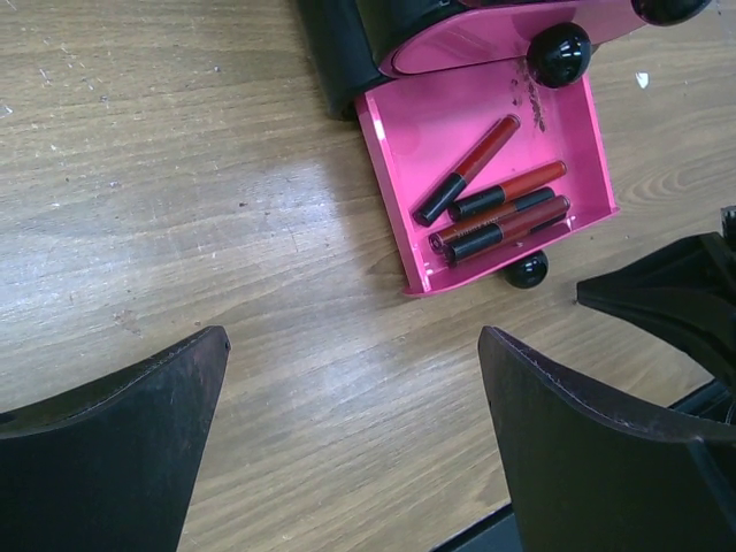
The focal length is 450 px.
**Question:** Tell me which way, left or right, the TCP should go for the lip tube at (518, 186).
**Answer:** Right.

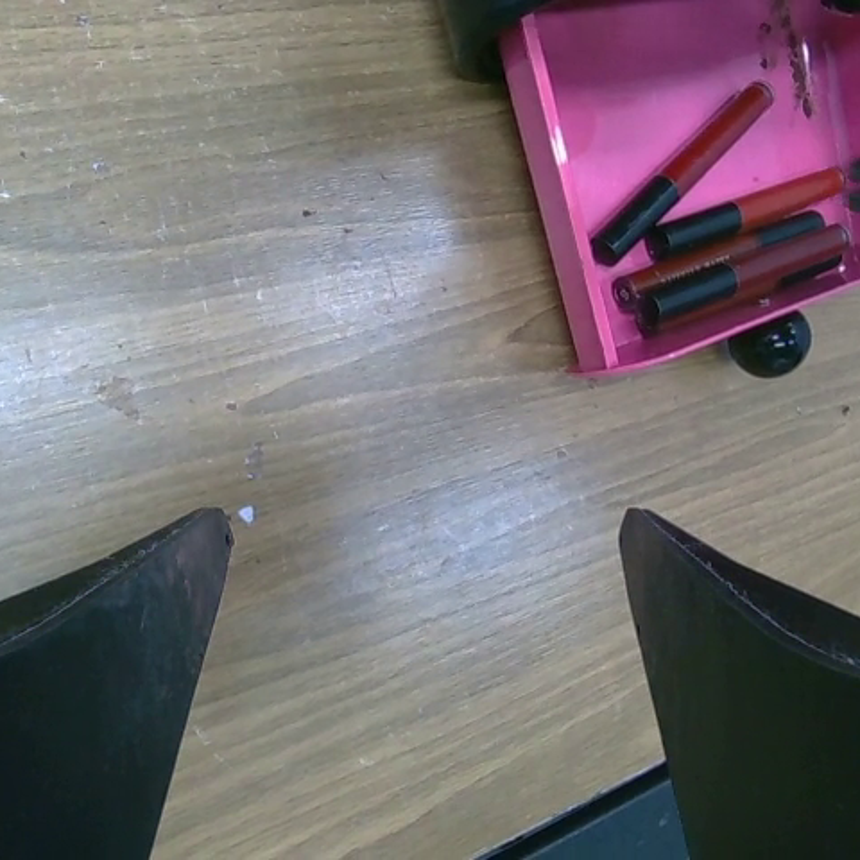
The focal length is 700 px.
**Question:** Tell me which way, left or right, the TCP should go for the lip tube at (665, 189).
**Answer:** Right.

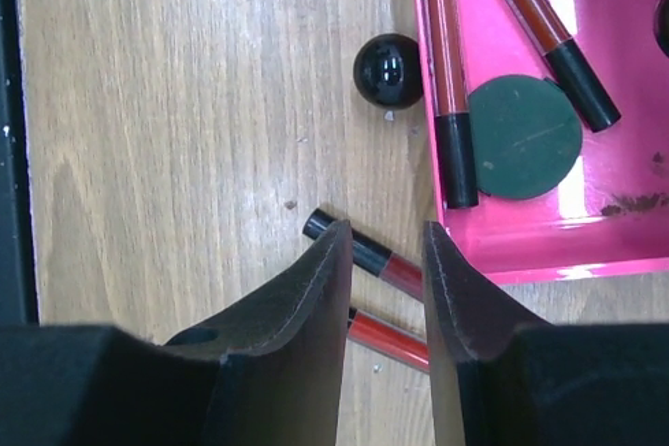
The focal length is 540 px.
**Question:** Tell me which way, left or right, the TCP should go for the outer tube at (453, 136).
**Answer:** Right.

